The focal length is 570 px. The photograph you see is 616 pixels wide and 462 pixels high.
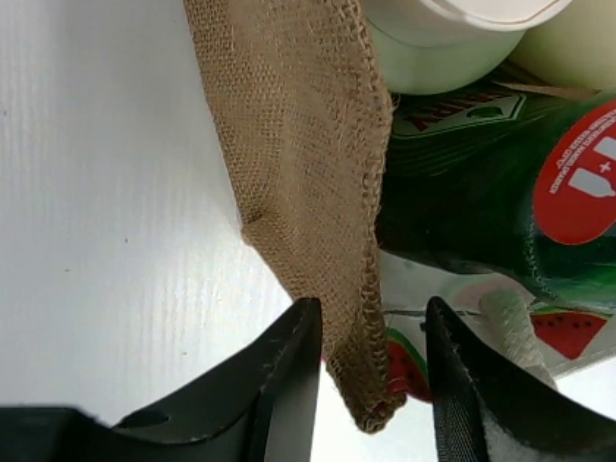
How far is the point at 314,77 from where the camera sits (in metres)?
0.14

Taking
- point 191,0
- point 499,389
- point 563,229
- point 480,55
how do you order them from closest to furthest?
point 499,389 < point 563,229 < point 480,55 < point 191,0

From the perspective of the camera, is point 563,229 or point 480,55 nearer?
point 563,229

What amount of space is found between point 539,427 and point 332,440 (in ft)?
0.87

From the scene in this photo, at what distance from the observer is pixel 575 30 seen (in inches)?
6.19

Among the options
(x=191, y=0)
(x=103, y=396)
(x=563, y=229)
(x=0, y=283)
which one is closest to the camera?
(x=563, y=229)

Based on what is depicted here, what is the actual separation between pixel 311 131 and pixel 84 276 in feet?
0.50

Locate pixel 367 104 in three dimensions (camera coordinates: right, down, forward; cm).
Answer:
(1.2, -2.5, 11.3)

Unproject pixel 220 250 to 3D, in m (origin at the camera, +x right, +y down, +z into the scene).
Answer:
(-0.040, 0.009, 0.273)

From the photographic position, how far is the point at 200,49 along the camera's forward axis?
0.24 meters

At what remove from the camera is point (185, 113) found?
25.3 cm

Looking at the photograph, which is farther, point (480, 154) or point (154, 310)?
point (154, 310)

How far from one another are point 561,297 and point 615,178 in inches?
1.19

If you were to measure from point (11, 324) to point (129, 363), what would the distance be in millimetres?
53

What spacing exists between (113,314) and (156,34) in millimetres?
125

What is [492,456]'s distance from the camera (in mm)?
58

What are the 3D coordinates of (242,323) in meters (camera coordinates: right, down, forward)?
(-0.031, 0.045, 0.285)

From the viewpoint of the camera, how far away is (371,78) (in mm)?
108

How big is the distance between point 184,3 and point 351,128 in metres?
0.15

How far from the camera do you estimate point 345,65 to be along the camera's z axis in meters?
0.12

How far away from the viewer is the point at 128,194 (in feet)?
0.84

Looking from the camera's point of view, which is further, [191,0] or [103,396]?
[103,396]

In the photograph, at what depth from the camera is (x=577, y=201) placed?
0.11 meters
